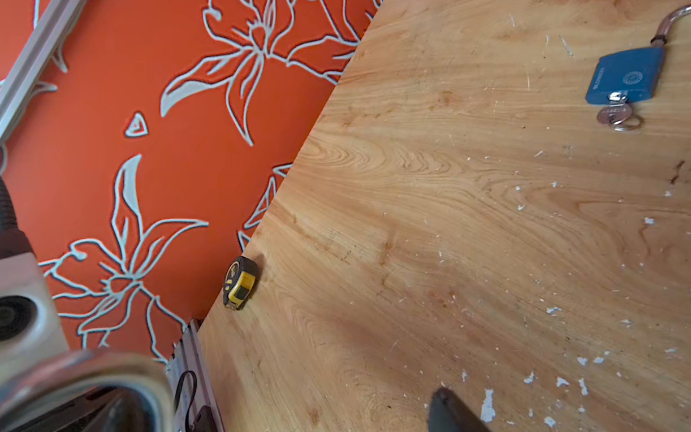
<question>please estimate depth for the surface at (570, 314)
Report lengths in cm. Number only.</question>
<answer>27.3</answer>
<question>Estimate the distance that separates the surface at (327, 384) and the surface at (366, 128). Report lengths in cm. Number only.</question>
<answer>32.2</answer>
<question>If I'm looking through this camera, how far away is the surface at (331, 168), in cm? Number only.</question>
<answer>57.4</answer>
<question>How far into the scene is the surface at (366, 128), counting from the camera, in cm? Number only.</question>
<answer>55.1</answer>
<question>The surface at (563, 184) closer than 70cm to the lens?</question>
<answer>yes</answer>
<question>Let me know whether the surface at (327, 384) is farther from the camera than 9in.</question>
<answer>yes</answer>
